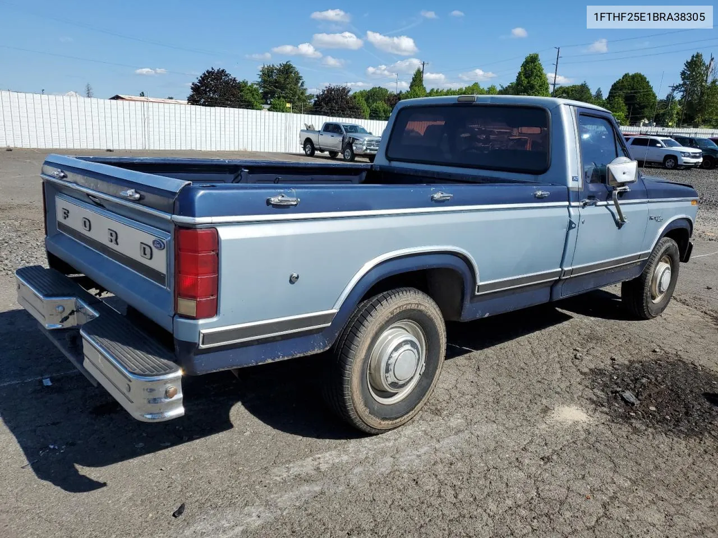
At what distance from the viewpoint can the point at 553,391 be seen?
13.9 feet

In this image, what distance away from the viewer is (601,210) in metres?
4.56

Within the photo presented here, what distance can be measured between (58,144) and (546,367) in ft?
87.0

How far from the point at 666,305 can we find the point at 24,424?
614cm

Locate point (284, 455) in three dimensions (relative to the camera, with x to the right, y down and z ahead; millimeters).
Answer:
(-407, 1026, 3160)

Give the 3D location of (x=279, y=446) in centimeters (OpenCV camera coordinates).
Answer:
(-45, 100, 325)

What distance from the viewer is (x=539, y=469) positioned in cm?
320

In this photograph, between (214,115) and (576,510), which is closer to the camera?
(576,510)

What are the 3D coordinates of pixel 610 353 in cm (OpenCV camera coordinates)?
(219, 74, 504)

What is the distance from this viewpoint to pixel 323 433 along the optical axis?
11.2 feet

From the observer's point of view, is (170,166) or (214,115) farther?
(214,115)

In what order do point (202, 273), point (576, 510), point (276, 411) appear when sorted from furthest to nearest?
point (276, 411) > point (576, 510) > point (202, 273)

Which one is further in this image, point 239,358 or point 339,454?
point 339,454

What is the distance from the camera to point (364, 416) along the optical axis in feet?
10.7

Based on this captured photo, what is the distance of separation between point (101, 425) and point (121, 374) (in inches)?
42.5

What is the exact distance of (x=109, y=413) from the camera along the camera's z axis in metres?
3.46

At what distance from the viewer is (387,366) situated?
328cm

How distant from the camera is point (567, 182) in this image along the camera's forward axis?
4.24m

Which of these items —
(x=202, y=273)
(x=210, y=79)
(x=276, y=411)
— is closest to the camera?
(x=202, y=273)

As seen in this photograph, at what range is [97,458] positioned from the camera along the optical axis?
3021mm

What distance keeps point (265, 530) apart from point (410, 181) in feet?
10.9

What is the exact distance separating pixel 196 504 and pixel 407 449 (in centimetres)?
121

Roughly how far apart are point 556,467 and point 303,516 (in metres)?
1.47
